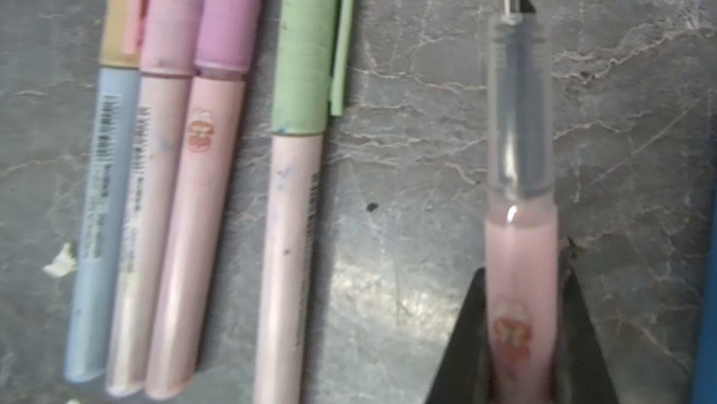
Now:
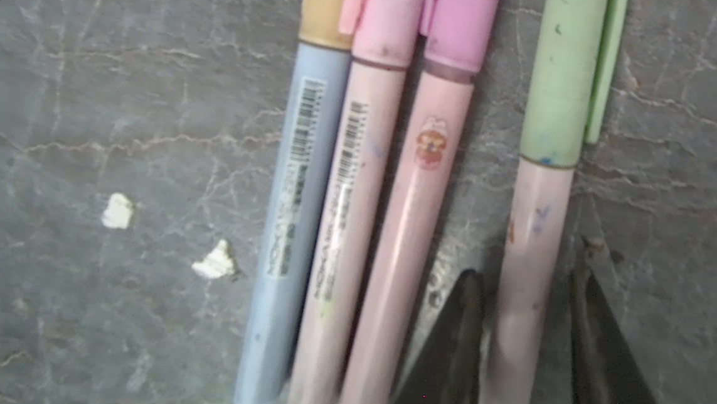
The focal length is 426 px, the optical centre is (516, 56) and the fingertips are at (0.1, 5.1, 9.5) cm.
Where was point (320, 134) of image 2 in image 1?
[121, 137]
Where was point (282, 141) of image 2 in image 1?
[91, 147]
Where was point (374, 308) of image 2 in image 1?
[169, 274]
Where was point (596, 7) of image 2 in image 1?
[315, 5]
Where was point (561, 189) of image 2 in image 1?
[301, 153]
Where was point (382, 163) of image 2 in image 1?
[172, 154]
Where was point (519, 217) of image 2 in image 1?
[273, 181]
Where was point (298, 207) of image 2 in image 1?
[106, 199]
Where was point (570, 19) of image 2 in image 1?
[292, 17]
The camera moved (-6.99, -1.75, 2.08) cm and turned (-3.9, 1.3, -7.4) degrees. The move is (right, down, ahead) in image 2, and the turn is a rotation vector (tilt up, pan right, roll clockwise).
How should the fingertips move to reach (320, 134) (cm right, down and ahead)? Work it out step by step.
Same point in image 1: (121, 137)
Lens distortion: small
Without the rotation = (121, 137) rotated by (3.9, -1.3, 7.4) degrees = (100, 56)
Shift in x = 100 - 320 = -220 px
Pixels from centre = 100 - 516 = -416 px
Depth = (focal length * move right - pixels from centre * move ahead) / shift = (426 * (-6.99) - (-416) * 2.08) / (-220) = (-2977.74 - (-865.28)) / (-220) = -2112.46 / (-220) = 9.6 cm
Right of the camera: about -4.5 cm
Down from the camera: about 1.6 cm
From the fingertips = (right, down, depth) - fingertips = (-4.5, 1.6, 9.6) - (0.1, 5.1, 9.5) = (-4.6, -3.5, 0.1) cm
Would the fingertips close on that exact spot? no
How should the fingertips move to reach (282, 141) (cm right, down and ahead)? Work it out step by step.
Same point in image 1: (91, 147)
Lens distortion: small
Without the rotation = (91, 147) rotated by (3.9, -1.3, 7.4) degrees = (68, 62)
Shift in x = 68 - 282 = -214 px
Pixels from centre = 68 - 516 = -448 px
Depth = (focal length * move right - pixels from centre * move ahead) / shift = (426 * (-6.99) - (-448) * 2.08) / (-214) = (-2977.74 - (-931.84)) / (-214) = -2045.9 / (-214) = 9.6 cm
Right of the camera = (x - centre x) * depth / focal length = (282 - 516) * 9.6 / 426 = -5.3 cm
Down from the camera = (y - centre y) * depth / focal length = (141 - 56) * 9.6 / 426 = 1.9 cm
From the fingertips = (right, down, depth) - fingertips = (-5.3, 1.9, 9.6) - (0.1, 5.1, 9.5) = (-5.4, -3.2, 0.1) cm
Would the fingertips close on that exact spot? no
